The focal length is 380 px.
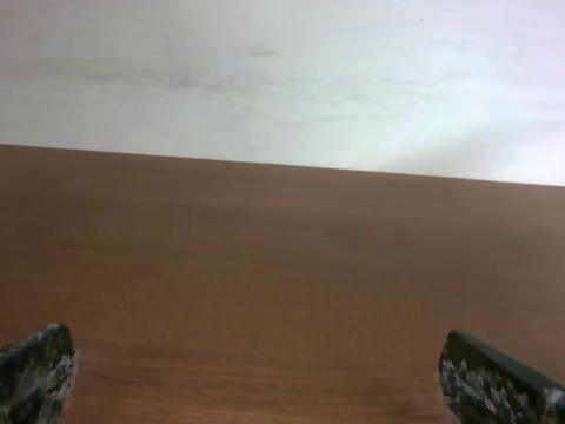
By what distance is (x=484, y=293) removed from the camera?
38.8 cm

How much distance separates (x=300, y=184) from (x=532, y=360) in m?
0.348

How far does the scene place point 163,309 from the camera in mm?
333

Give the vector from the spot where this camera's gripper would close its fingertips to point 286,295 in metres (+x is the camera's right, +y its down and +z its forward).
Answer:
(0.009, 0.044, 0.266)

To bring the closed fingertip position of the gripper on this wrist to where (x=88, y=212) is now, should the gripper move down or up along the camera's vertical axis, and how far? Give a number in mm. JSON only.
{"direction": "up", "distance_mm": 33}

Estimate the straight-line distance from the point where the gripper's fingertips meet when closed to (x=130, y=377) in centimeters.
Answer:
22.3

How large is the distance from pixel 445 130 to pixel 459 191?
96 mm

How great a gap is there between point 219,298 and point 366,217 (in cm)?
23.6

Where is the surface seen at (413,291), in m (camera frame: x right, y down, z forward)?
(0.129, 0.078, 0.382)

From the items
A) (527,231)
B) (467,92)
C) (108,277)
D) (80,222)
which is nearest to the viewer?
(108,277)

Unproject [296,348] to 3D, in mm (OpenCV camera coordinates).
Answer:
(11, 110, 309)

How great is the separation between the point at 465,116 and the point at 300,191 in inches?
10.86

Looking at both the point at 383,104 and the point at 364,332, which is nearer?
the point at 364,332

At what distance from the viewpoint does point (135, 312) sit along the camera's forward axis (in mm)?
326

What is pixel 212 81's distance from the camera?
22.39 inches

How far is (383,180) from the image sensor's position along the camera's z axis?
0.604 meters

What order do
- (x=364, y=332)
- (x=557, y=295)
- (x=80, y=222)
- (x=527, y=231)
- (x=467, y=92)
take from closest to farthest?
(x=364, y=332) < (x=557, y=295) < (x=80, y=222) < (x=527, y=231) < (x=467, y=92)

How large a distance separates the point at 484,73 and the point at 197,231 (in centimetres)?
45.8

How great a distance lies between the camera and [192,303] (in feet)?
1.120

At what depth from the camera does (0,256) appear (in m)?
0.373

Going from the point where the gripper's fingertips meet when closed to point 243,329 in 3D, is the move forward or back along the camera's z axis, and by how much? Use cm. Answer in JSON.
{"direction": "forward", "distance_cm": 22.6}

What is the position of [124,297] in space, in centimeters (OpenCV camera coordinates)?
(-14.4, 7.7, 34.0)

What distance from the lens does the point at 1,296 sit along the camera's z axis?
32.7 centimetres

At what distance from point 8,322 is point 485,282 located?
44.8 cm

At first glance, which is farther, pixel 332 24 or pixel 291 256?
pixel 332 24

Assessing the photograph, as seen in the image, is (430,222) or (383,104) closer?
(430,222)

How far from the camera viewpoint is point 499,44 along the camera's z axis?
0.534 meters
